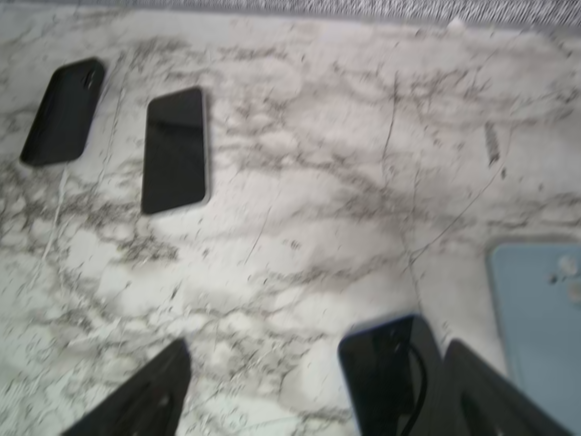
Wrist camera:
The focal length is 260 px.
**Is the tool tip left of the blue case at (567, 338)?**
Yes

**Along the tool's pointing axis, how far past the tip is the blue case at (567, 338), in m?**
~0.064 m

